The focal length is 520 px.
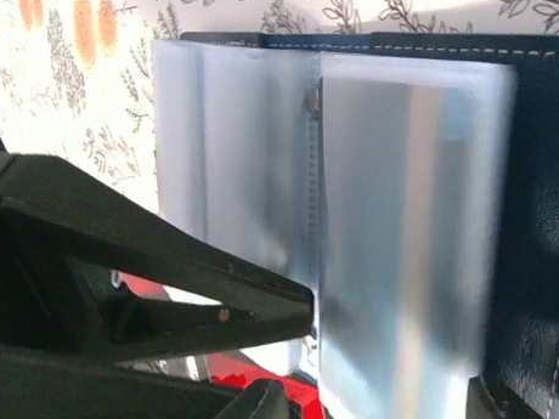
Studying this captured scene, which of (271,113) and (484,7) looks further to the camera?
(271,113)

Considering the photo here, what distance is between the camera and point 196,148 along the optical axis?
17.2 centimetres

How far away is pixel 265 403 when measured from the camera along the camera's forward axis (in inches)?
3.37

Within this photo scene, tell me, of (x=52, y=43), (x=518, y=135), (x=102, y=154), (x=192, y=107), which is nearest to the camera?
(x=518, y=135)

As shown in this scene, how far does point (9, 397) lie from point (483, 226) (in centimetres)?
8.9

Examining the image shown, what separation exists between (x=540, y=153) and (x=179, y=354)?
11.4 cm

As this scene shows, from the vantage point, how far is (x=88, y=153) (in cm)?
35.0

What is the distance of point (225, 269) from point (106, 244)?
0.091ft

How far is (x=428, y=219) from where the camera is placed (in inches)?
3.98

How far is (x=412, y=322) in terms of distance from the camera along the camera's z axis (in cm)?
11.0

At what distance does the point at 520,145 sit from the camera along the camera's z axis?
9.1cm

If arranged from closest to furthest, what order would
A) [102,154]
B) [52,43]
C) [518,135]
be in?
[518,135], [102,154], [52,43]

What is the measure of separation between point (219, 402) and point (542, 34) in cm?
9.4

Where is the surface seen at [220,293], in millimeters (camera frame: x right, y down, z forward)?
(-14, 21, 137)

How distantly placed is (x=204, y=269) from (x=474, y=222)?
0.224ft

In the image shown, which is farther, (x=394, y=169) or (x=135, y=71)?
(x=135, y=71)

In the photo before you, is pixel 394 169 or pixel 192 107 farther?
pixel 192 107

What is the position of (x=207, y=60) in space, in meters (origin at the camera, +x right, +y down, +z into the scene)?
(-0.020, -0.044, 0.159)

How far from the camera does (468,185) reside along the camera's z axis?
3.61 inches

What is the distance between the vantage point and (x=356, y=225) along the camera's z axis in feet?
0.400

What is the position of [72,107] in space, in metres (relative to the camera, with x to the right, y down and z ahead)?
(-0.130, -0.065, 0.364)

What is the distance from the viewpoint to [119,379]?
10.6 centimetres

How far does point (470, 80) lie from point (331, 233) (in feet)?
0.187
